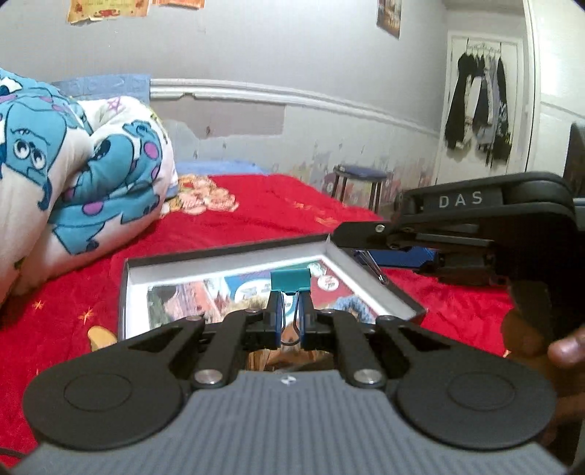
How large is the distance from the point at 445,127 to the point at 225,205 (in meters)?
2.71

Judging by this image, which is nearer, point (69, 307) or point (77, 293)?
point (69, 307)

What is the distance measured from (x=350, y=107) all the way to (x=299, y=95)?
1.415 ft

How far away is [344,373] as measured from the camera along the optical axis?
0.203ft

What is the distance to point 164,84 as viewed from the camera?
97.1cm

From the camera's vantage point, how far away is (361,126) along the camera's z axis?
5.745ft

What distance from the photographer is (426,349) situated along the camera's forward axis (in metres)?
0.07

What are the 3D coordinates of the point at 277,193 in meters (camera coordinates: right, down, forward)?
(-0.032, -0.106, 0.728)

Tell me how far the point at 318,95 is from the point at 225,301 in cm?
146.5

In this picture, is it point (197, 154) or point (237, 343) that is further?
point (197, 154)

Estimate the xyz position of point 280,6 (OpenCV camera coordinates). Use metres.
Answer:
(-0.044, -1.208, 1.086)

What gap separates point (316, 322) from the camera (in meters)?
0.10

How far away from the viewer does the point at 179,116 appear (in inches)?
42.24

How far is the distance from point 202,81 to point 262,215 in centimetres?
88.8

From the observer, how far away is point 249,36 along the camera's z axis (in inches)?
42.69

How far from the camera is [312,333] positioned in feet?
0.31

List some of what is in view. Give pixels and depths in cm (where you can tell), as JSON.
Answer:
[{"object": "open shallow box", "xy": [234, 261], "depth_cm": 37.9}, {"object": "teal binder clip", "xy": [291, 280]}, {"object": "red bedspread", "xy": [256, 205], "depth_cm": 62.6}, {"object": "blue binder clip", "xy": [399, 256]}]

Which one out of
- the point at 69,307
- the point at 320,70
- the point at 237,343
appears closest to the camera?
the point at 237,343
